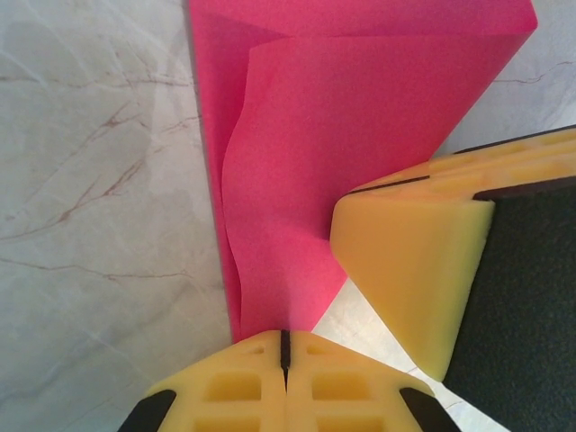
Tell me the distance between the camera and the paper at (343, 136).
About 0.084 metres
camera to point (512, 229) distance pls
About 0.051 metres
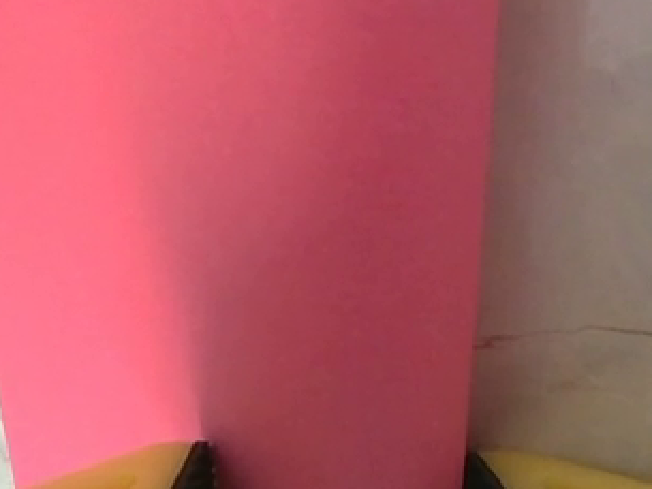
Tell me the distance between the camera and the pink sheet at (212, 37).
About 0.080 metres
camera to point (511, 107) distance pls
About 0.074 metres
